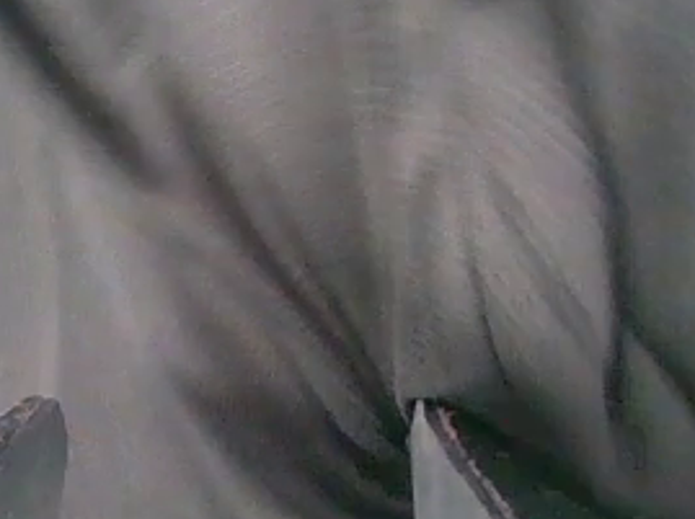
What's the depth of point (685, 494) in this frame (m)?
About 0.126 metres.
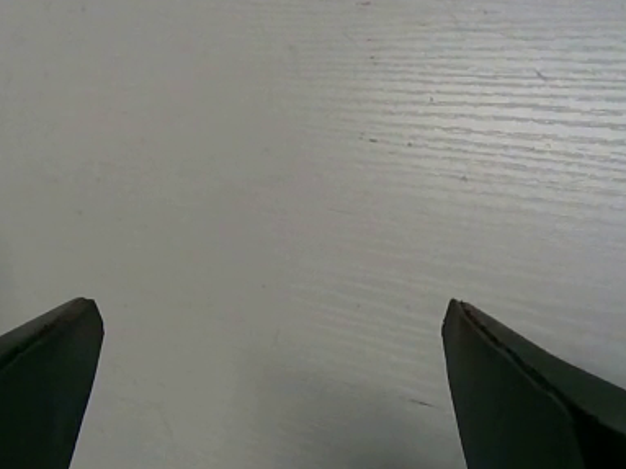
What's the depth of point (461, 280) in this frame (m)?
About 0.223 metres.
